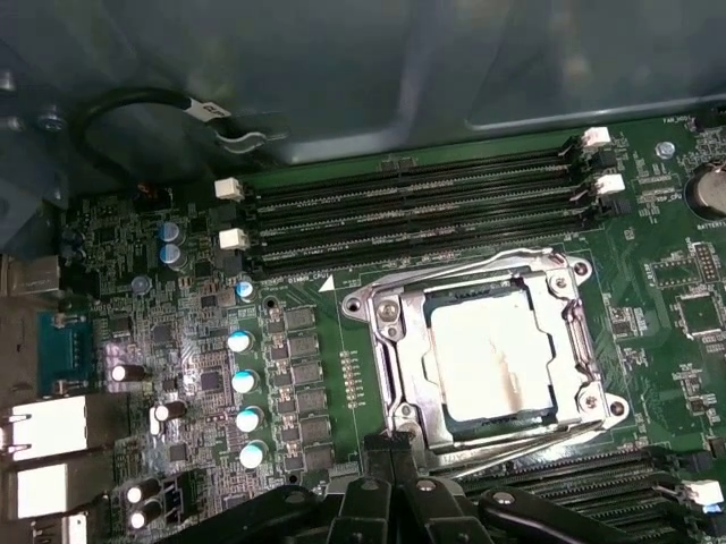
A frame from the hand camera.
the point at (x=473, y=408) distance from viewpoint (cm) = 16
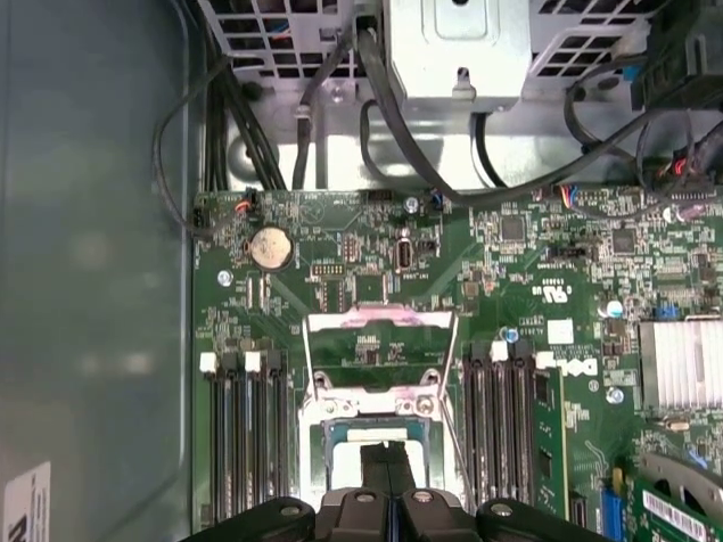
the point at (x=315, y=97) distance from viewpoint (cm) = 25
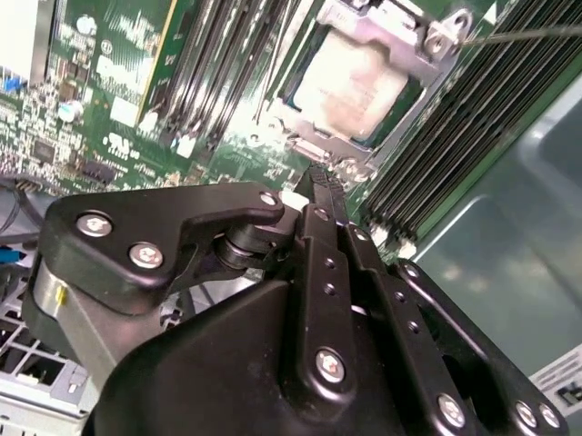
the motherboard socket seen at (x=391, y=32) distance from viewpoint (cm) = 15
